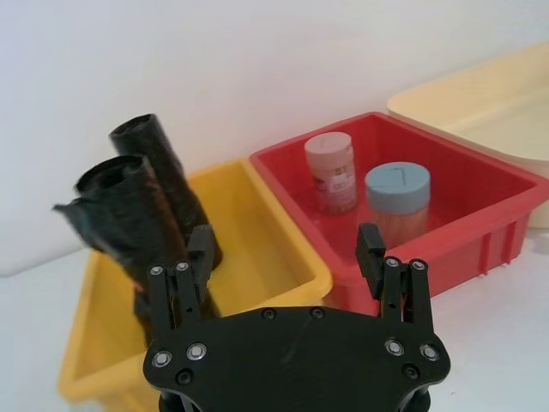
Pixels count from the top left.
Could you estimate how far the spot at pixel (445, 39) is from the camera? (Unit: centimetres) 51.4 centimetres from the camera.
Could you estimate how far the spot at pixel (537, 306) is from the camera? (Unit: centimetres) 27.1 centimetres from the camera.
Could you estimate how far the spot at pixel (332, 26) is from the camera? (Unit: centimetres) 44.2 centimetres from the camera.
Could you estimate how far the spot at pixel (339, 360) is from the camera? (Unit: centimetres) 10.6 centimetres from the camera.
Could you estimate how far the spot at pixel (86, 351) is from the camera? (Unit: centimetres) 23.7 centimetres from the camera.
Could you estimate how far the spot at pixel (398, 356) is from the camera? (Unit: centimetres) 10.7 centimetres from the camera.
